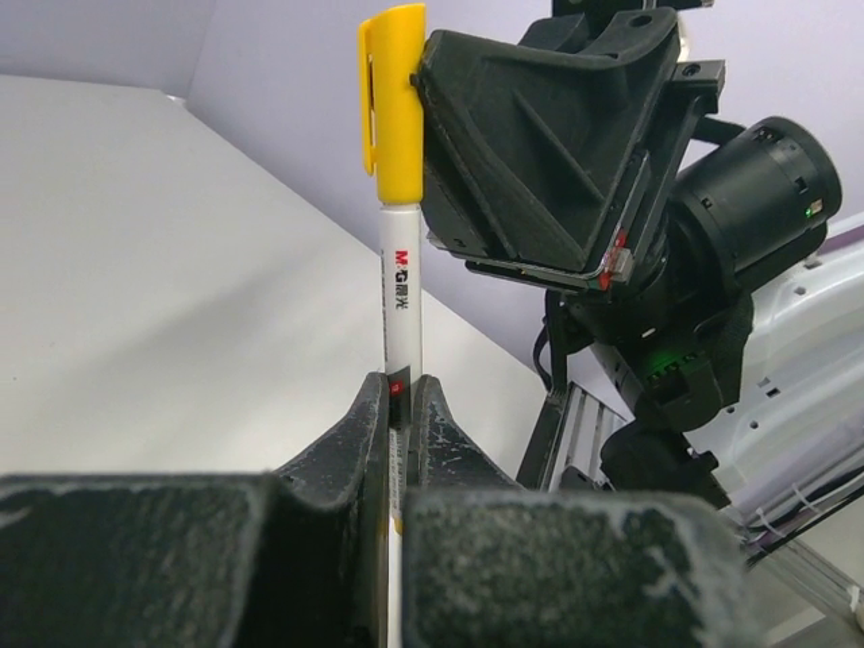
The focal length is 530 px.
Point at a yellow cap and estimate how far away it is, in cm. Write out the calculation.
Pixel: (394, 34)
Edge pixels: (361, 103), (419, 103)
Apparent size = 419 - 361 = 58 px
True size: about 1.3 cm
Depth = focal length * true size / apparent size = 530 * 1.3 / 58 = 11.9 cm
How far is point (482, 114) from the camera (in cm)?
13.1
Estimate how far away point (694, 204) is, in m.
0.237
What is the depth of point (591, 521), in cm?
3.3
